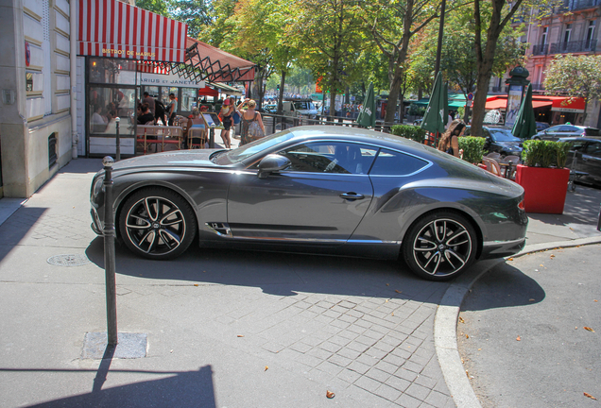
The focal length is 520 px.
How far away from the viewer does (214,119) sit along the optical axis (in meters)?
28.1

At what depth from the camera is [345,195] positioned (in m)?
5.38

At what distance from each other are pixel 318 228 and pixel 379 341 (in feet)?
5.17

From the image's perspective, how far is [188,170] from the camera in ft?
17.8

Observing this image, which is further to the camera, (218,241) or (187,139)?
(187,139)

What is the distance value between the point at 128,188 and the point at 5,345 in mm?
2081

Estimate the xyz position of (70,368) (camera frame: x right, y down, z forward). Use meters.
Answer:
(-1.50, 1.07, 3.37)

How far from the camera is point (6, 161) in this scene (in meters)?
7.46

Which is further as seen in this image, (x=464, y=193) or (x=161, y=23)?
(x=161, y=23)

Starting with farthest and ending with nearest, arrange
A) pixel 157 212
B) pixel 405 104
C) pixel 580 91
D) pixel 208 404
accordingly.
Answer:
1. pixel 405 104
2. pixel 580 91
3. pixel 157 212
4. pixel 208 404

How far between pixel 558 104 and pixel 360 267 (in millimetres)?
38474

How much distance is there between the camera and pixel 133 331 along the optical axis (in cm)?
395

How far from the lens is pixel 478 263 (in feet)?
21.3

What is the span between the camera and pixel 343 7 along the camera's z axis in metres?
22.7

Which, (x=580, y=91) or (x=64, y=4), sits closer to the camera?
(x=64, y=4)

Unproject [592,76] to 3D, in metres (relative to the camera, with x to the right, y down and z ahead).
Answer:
(18.76, -8.15, 33.22)

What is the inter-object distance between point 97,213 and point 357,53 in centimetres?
2620

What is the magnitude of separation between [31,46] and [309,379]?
753 cm

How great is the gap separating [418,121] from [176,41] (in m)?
28.5

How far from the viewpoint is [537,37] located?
4925 centimetres

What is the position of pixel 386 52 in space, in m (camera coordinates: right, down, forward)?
(3.51, -6.22, 21.25)

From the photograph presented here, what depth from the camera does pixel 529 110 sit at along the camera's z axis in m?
13.0

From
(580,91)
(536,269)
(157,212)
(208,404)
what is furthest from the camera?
(580,91)
